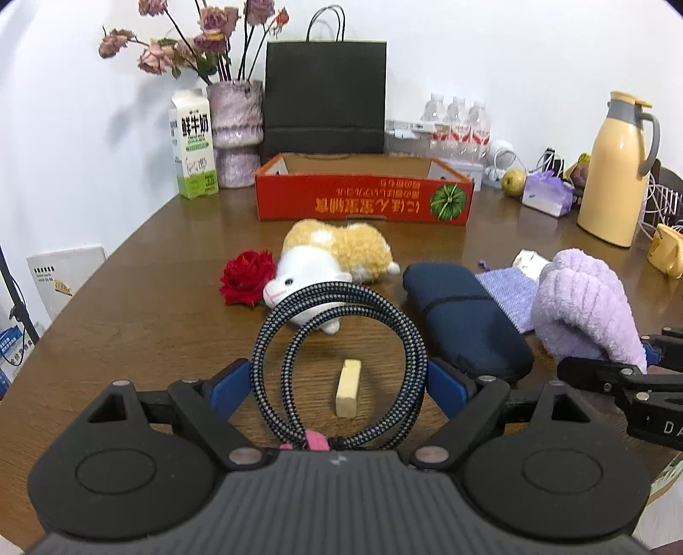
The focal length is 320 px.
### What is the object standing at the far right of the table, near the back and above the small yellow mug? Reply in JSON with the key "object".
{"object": "yellow jug with a grey handle"}

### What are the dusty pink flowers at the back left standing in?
The flowers are in a marbled pinkish-grey vase.

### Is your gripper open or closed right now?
My gripper is closed on a looped black-and-white cord.

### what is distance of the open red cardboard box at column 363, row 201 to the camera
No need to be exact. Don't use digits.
four hundred forty-nine millimetres

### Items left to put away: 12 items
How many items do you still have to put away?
I still have 12 items to put away.

